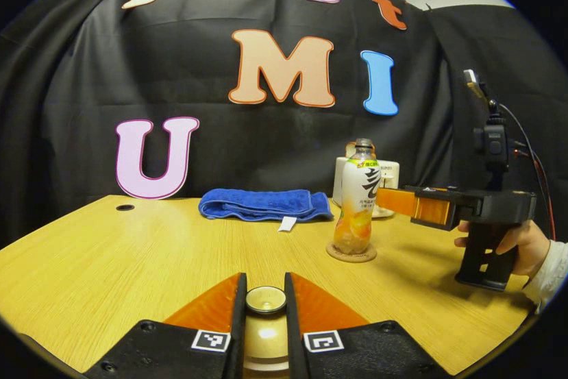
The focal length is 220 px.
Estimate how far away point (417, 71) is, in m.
0.609
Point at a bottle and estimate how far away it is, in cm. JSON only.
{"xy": [360, 175], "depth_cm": 28.4}
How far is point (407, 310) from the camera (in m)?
0.159
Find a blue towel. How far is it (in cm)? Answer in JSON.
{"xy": [254, 205], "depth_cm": 52.6}
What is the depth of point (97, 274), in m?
0.195
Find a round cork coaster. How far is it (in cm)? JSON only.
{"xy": [369, 253], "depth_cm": 30.2}
